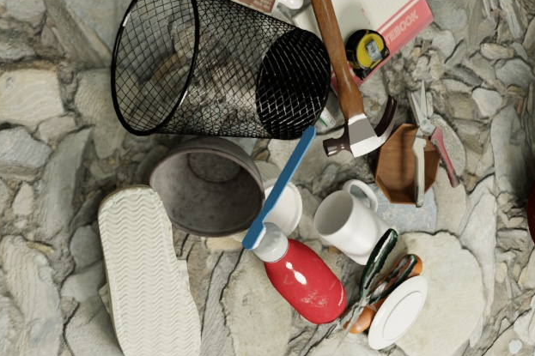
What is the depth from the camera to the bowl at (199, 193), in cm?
98.4
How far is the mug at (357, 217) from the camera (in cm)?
114.9
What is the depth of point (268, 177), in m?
1.025
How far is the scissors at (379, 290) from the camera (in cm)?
112.0
